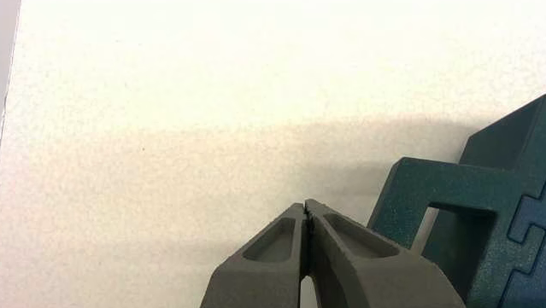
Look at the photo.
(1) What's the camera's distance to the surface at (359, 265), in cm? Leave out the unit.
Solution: 8.3
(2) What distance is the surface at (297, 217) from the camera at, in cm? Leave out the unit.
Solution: 11.8
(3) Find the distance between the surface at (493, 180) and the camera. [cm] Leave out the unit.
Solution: 11.5
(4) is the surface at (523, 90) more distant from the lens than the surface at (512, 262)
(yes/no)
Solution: yes
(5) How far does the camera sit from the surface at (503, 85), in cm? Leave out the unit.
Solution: 19.7
